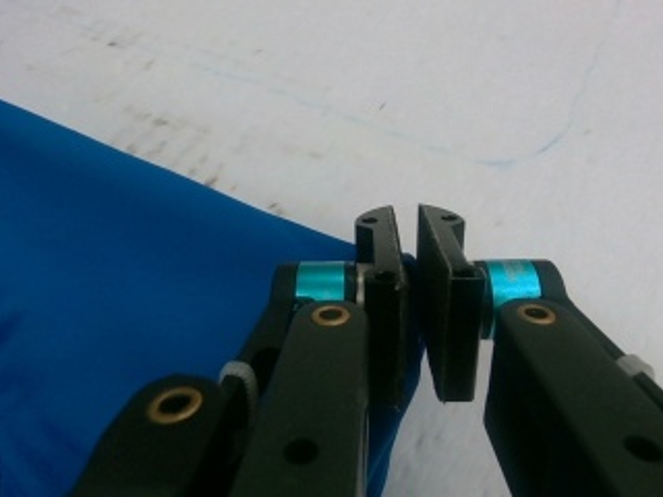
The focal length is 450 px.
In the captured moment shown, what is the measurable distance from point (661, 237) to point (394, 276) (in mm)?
124

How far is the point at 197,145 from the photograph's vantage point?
200mm

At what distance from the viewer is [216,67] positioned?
22.8 centimetres

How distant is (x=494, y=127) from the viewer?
0.19 metres

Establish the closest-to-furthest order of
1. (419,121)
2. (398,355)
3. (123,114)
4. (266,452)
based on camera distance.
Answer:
(266,452), (398,355), (419,121), (123,114)

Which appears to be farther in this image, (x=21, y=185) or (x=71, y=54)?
(x=71, y=54)

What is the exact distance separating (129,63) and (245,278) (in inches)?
6.25

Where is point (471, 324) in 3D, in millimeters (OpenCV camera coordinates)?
(26, 14, 83)

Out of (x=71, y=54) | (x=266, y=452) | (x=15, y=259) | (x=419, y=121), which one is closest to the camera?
(x=266, y=452)

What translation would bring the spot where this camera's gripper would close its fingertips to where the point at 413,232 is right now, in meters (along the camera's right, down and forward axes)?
(0.014, -0.012, 0.052)

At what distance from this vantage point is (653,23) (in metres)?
0.21

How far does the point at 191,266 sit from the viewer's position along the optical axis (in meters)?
0.15

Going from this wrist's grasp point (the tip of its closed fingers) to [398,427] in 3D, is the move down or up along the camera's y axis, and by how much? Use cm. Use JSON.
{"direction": "down", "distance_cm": 4.4}

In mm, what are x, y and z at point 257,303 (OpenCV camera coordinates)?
(-23, 17, 143)

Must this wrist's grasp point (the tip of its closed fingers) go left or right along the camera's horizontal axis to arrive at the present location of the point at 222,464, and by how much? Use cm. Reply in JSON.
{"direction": "left", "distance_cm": 2.9}

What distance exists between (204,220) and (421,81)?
0.390 ft

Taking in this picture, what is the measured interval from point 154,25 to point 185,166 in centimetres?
11.2

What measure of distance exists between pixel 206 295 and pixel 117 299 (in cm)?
3.0

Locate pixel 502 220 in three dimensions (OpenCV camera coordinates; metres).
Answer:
(0.063, -0.010, 0.162)

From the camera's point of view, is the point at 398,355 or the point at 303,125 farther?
the point at 303,125

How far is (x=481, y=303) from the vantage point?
0.269 feet

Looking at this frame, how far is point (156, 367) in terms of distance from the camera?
13.1 centimetres

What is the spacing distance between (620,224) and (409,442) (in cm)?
10.7

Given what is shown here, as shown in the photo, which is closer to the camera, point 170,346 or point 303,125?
point 170,346

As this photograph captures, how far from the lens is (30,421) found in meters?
0.12

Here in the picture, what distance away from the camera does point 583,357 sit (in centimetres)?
6.0

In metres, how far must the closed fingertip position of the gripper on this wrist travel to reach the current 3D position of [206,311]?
0.06
